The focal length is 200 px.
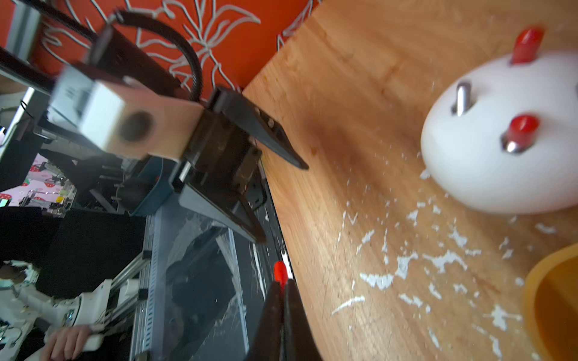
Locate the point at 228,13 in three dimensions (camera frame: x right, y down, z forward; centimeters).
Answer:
(-13.8, -38.7, 51.5)

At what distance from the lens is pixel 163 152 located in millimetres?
157

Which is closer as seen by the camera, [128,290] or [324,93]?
[324,93]

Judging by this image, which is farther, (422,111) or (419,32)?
(419,32)

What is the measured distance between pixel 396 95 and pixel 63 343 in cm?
94.0

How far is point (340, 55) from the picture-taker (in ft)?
1.336

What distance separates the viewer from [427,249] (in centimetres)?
22.7

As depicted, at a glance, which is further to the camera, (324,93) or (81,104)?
(324,93)

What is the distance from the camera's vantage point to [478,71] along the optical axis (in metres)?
0.157

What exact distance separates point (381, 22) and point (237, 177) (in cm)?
38.4

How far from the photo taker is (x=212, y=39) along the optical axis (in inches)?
21.42

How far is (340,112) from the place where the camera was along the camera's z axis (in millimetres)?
363

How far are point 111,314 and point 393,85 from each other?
3.240 ft

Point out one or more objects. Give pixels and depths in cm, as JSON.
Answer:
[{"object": "white dome", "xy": [485, 174], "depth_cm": 14.5}, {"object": "screw protection sleeve", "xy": [280, 271], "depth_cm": 11.9}]

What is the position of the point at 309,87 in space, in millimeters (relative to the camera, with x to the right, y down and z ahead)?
(57, -178, 436)

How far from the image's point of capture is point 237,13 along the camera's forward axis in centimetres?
52.1

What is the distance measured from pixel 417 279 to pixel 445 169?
0.126 m

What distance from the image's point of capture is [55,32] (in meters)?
0.471
